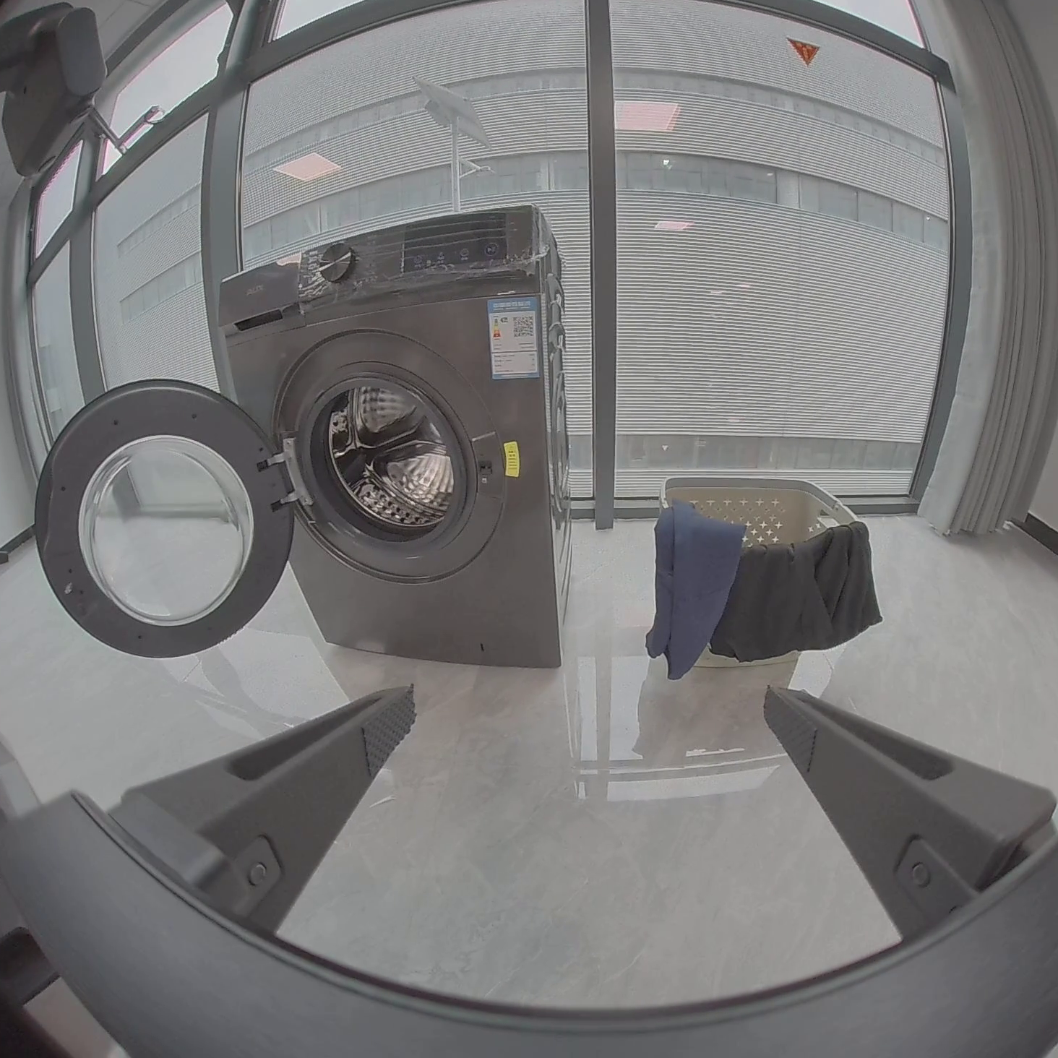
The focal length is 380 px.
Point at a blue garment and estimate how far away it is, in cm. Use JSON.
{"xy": [697, 551], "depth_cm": 57.8}
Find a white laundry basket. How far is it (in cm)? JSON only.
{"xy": [783, 512], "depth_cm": 83.2}
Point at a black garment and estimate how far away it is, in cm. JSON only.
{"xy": [807, 593], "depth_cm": 59.3}
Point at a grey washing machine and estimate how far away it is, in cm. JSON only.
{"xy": [398, 362], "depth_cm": 50.9}
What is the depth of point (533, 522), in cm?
60.5
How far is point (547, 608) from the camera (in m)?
0.68
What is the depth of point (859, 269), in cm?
105.2
